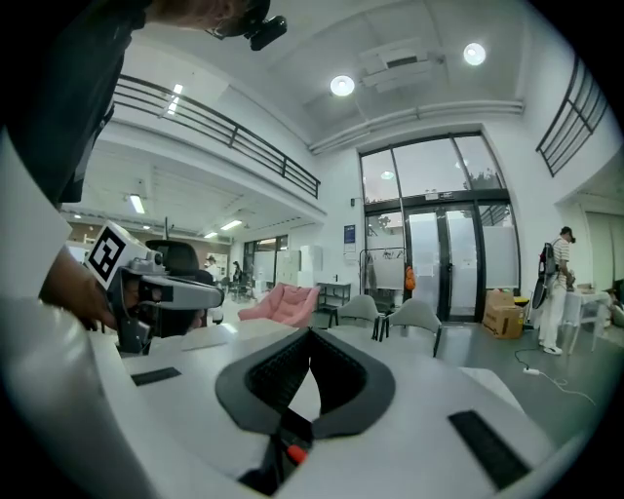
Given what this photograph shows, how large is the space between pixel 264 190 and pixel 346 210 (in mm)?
2006

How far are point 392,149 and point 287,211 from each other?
3234mm

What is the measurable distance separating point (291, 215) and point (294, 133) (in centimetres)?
240.5

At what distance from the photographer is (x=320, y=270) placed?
3683mm

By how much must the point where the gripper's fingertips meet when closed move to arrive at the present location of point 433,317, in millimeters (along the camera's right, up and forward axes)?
(1100, -525, 929)

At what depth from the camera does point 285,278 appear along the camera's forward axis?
4011 mm

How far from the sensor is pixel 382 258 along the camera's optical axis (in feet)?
9.869

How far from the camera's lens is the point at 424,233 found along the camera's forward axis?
265.0 centimetres

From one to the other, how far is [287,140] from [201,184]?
7.764 ft

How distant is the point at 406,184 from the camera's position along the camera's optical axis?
2.901 metres

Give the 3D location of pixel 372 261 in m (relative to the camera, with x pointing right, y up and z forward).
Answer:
(1.336, -0.190, 3.066)

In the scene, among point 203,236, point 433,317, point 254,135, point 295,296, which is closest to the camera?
point 433,317

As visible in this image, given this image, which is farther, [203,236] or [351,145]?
[203,236]

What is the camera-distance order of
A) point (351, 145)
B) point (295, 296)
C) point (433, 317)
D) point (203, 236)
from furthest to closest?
point (203, 236) > point (351, 145) > point (295, 296) > point (433, 317)

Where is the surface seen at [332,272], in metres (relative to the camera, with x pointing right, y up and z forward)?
(0.526, -0.483, 3.598)

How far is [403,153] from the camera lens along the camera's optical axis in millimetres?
2953

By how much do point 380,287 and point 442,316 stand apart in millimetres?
1483

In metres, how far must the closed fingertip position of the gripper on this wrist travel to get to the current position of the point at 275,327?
0.753

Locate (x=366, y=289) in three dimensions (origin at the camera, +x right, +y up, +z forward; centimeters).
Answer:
(123.2, -83.9, 316.8)

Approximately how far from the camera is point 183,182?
2.114m

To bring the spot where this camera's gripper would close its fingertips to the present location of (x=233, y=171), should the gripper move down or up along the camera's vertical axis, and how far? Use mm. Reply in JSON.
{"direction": "up", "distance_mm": 1373}

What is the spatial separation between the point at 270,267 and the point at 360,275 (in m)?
3.261

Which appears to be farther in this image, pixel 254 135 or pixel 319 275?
pixel 319 275

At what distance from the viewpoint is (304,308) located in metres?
1.394

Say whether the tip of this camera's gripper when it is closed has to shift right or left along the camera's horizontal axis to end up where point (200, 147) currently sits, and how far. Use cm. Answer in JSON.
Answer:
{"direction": "left", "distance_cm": 157.7}

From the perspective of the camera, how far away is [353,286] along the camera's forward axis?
128.56 inches
